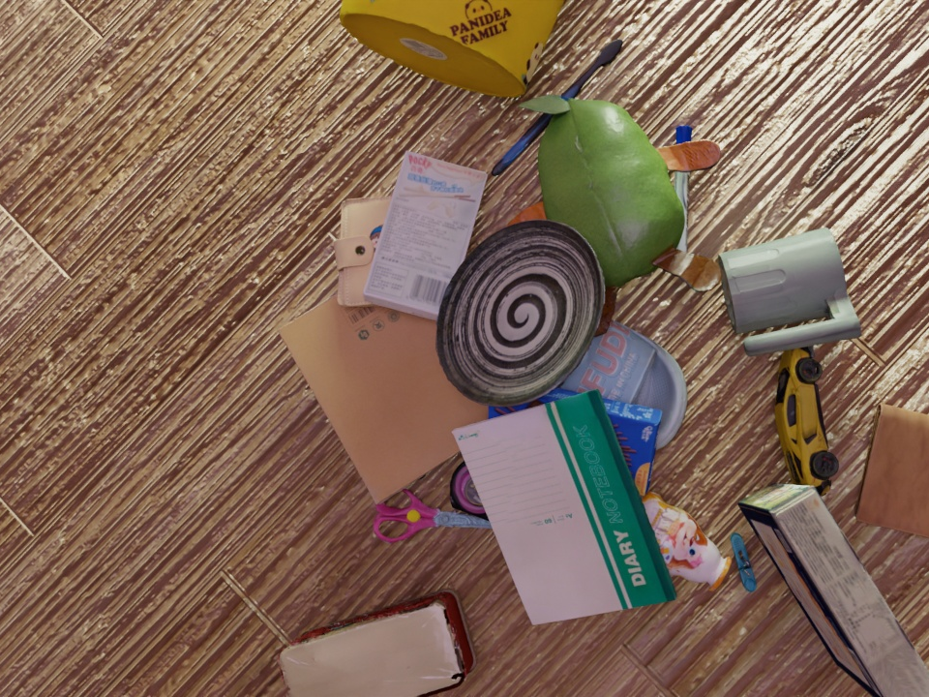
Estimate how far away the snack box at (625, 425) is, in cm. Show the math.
Edge pixels: (488, 409), (648, 491)
Physical size across the view ≈ 16.5 cm
Size in pixels = √((648 − 488)² + (491 − 409)²) = 180 px
Focal length ≈ 890 px
Depth = focal length × physical size / size in pixels = 890 × 16.5 / 180 = 81.6 cm
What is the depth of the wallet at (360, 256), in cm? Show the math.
Edge pixels: (366, 198), (346, 307)
Physical size across the view ≈ 11.1 cm
Size in pixels = √((366 − 346)² + (307 − 198)²) = 111 px
Depth = focal length × physical size / size in pixels = 890 × 11.1 / 111 = 89.0 cm
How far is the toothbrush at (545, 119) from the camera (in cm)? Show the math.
Edge pixels: (621, 40), (490, 175)
Physical size across the view ≈ 19.1 cm
Size in pixels = √((621 − 490)² + (175 − 40)²) = 188 px
Depth = focal length × physical size / size in pixels = 890 × 19.1 / 188 = 90.4 cm
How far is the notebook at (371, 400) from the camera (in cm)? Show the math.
Edge pixels: (332, 297), (435, 468)
Physical size across the view ≈ 19.6 cm
Size in pixels = √((435 − 332)² + (468 − 297)²) = 200 px
Depth = focal length × physical size / size in pixels = 890 × 19.6 / 200 = 87.2 cm
